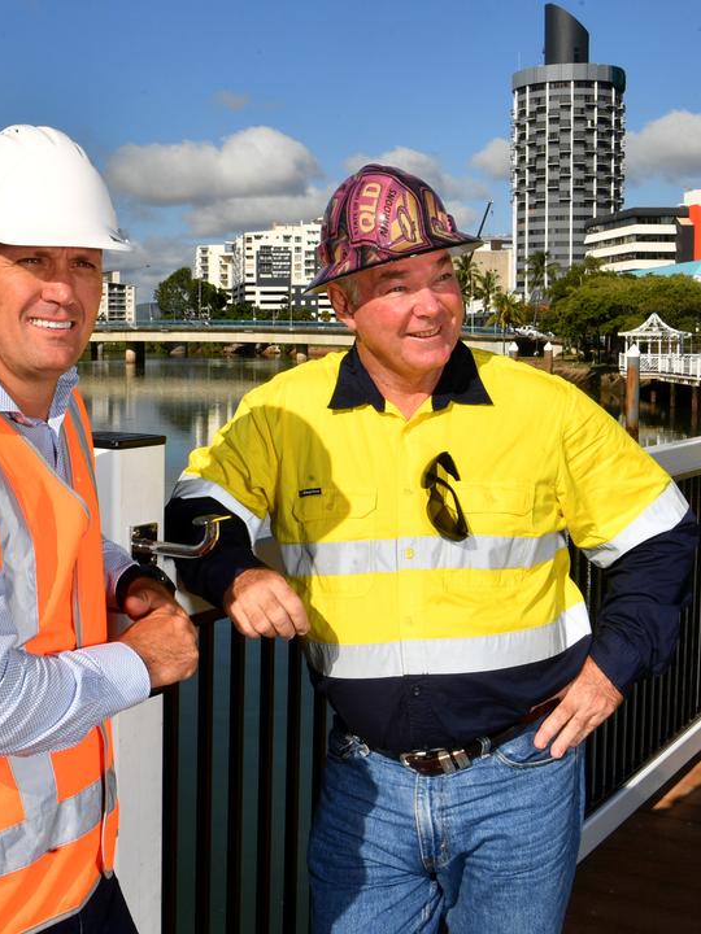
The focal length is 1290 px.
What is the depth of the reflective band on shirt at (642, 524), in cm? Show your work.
Opposite edges: (595, 564), (683, 495)
Actual span ~ 17.9 cm
Apparent span = sqrt((683 - 595)**2 + (564 - 495)**2) = 112 px
Distance = focal length * actual span / apparent span = 1290 * 17.9 / 112 = 206.2 cm
